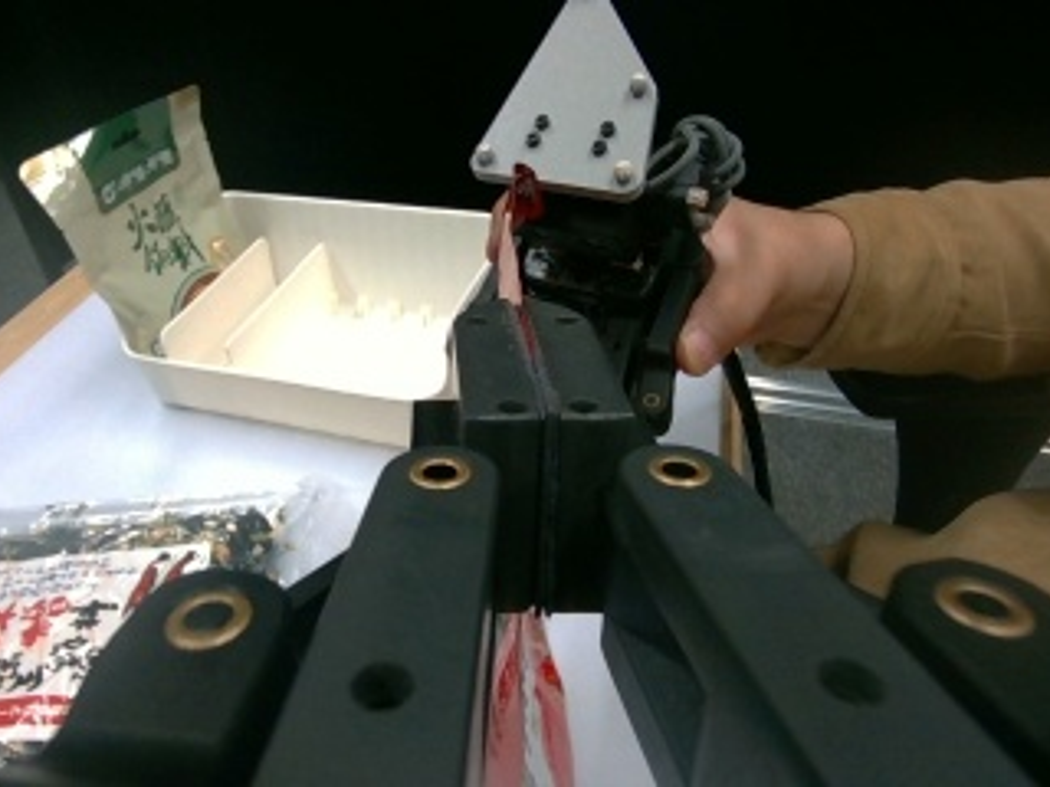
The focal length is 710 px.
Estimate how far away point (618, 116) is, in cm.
22.0
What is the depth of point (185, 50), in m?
0.935
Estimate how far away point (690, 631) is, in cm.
6.2
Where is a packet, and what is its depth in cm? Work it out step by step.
Location: (123, 185)
Opposite edges: (104, 122), (189, 299)
Size in the image = √((189 − 104)² + (299 − 122)²) = 196 px
Actual size ≈ 11.8 cm
Depth = focal length × actual size / size in the image = 710 × 11.8 / 196 = 42.7 cm
